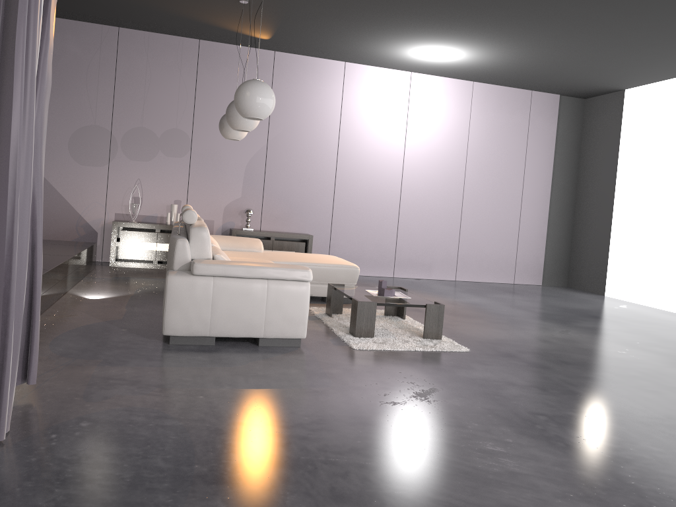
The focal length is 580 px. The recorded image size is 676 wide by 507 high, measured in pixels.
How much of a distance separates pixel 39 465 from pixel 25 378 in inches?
30.1

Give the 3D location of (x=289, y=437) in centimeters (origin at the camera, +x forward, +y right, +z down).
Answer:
(240, -20, 87)

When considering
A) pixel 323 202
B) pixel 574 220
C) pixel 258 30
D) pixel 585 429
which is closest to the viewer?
pixel 585 429

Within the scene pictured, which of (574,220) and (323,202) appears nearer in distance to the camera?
(323,202)

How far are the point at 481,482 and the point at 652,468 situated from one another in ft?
2.66

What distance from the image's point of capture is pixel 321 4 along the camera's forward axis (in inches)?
235

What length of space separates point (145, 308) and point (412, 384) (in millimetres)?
2498

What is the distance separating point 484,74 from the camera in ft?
27.0

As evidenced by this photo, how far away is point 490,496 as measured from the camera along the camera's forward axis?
2.04m

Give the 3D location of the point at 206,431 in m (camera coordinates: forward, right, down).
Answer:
(2.39, -0.54, 0.84)

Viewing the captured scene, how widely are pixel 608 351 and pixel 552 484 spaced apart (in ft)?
9.21

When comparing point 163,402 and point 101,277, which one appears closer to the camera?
point 163,402

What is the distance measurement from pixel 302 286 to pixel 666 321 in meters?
4.78

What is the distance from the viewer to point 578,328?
220 inches

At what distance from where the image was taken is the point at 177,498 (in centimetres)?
184

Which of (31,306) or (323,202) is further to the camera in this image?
(323,202)

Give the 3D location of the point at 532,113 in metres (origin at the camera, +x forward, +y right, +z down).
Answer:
(9.02, 3.00, -1.72)

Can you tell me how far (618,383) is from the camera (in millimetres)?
3698

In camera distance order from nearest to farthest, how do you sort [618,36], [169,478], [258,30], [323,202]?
[169,478] → [618,36] → [258,30] → [323,202]

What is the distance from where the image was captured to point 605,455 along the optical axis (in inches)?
98.0

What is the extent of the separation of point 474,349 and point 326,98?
4850 millimetres

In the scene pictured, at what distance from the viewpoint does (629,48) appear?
21.4ft

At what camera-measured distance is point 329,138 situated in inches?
323
